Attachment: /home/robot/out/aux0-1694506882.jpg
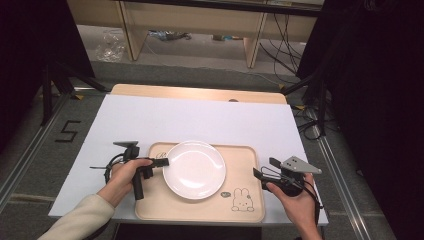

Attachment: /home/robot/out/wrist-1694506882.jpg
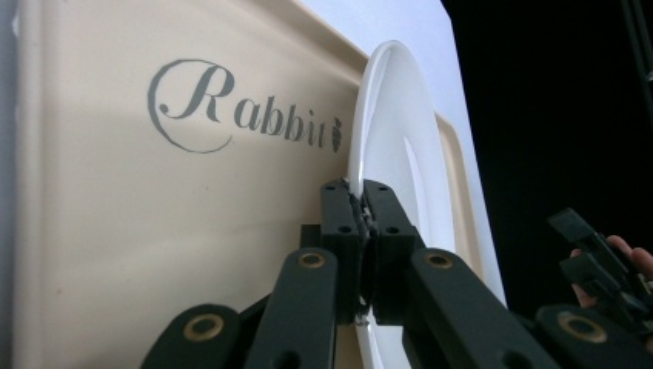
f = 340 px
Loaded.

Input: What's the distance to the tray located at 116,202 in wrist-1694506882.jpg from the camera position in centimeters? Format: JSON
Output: {"value_cm": 7.9}
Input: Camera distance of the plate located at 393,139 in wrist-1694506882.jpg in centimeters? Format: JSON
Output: {"value_cm": 22.2}
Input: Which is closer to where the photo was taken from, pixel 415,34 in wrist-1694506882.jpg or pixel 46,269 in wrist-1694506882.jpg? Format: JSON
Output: {"value": "pixel 46,269 in wrist-1694506882.jpg"}
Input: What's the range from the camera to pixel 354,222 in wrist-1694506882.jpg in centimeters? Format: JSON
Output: {"value_cm": 9.0}
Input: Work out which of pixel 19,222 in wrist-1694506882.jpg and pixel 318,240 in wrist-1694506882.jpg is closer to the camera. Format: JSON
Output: {"value": "pixel 19,222 in wrist-1694506882.jpg"}
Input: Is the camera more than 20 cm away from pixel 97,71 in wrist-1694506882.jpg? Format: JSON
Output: {"value": false}
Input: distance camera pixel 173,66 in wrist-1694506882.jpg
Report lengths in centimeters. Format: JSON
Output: {"value_cm": 9.8}
